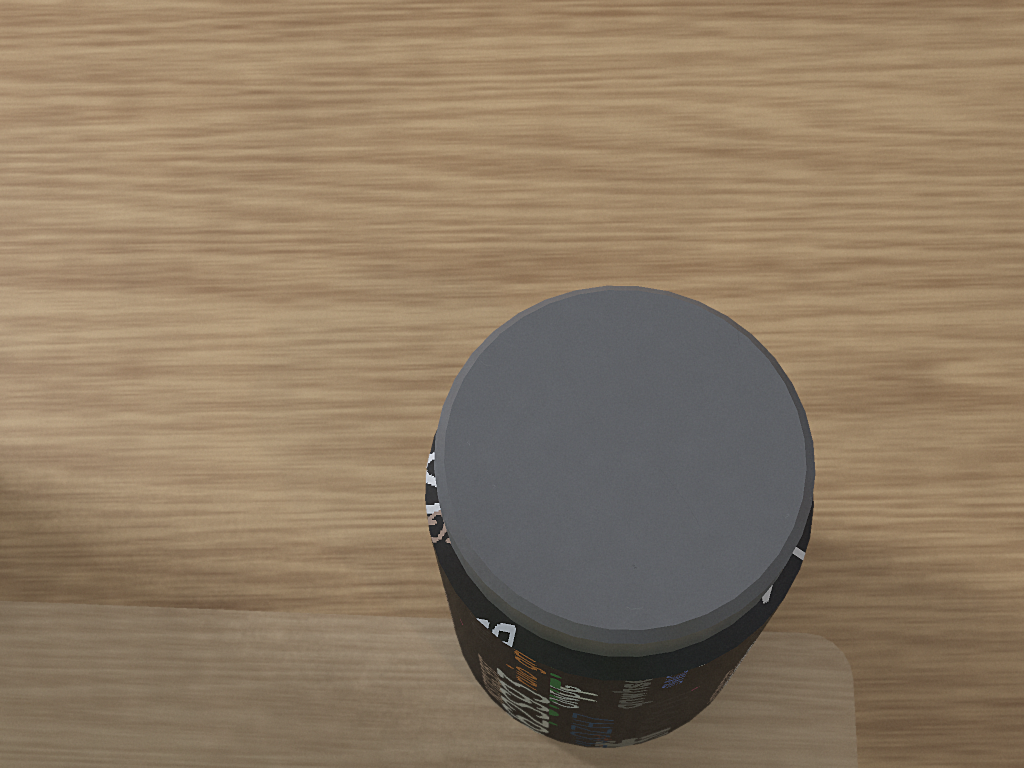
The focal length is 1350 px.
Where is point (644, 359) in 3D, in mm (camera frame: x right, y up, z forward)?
(25, 5, 256)

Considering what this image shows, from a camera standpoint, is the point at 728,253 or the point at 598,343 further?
the point at 728,253

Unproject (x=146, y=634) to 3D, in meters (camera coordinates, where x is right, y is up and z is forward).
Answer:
(-0.095, -0.065, 0.351)

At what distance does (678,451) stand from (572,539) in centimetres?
2.6

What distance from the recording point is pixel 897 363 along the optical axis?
1.239 ft

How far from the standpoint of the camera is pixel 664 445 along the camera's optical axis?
249mm

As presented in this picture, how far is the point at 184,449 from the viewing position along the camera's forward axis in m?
0.372

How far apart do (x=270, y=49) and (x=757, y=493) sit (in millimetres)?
248

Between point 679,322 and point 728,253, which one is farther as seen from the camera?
point 728,253

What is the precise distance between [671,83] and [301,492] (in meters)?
0.169

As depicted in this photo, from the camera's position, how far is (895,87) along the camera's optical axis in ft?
1.356

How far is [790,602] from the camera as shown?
35.2 centimetres

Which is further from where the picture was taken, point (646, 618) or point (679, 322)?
point (679, 322)

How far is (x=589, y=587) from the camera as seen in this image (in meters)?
0.239

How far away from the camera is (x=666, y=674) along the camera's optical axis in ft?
0.827

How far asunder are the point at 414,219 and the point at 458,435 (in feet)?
0.525

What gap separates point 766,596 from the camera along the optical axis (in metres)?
0.255
